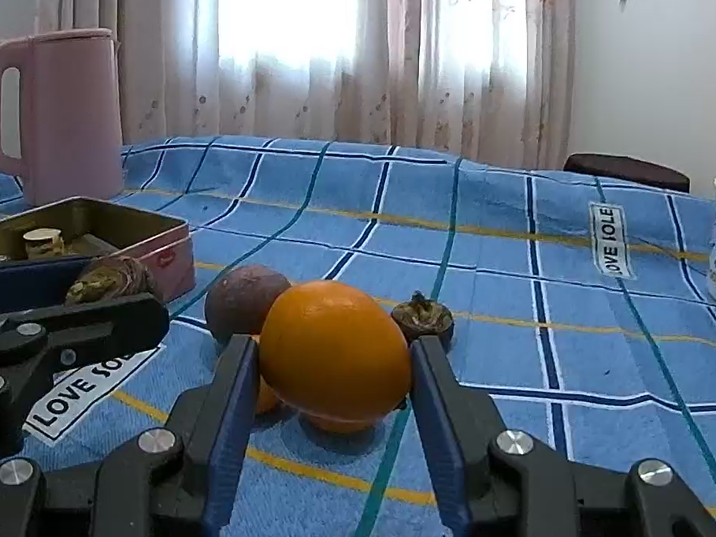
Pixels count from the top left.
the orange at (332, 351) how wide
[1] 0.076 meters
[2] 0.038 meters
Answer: 2
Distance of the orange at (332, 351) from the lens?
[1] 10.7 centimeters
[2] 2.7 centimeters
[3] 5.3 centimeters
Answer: 1
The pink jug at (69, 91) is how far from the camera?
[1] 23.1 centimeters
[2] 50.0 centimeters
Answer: 2
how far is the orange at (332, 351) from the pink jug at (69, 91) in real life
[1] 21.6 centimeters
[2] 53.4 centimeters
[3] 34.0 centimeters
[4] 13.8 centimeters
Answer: 2
